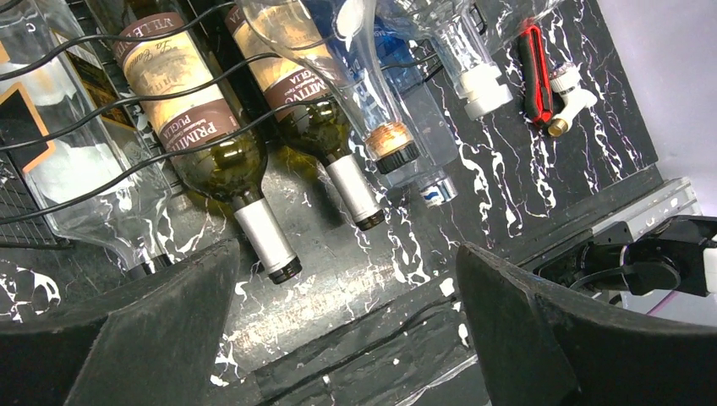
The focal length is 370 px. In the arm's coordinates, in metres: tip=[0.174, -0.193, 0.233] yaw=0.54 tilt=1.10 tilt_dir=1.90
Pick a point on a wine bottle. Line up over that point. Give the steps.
Wine bottle: at (167, 65)
Where the gripper would land: (275, 262)
Offset right in the picture ≈ -0.089 m
Offset up in the picture ≈ 0.140 m
Picture right, in the arm's axes = (cos(yaw), sin(yaw)) = (cos(0.54), sin(0.54)) = (0.858, 0.514)
Picture up, in the arm's axes = (-sin(yaw), cos(yaw)) = (-0.514, 0.858)
Move = offset right × picture right + offset up × picture up = -0.089 × (0.858, 0.514) + 0.140 × (-0.514, 0.858) = (-0.148, 0.074) m
New position = tip + move = (0.174, -0.193) + (-0.148, 0.074) = (0.026, -0.119) m
Distance to move = √((-0.148)² + 0.074²) = 0.165 m
Lined up before the move (within 0.02 m)? 0.165 ≥ 0.02, so no
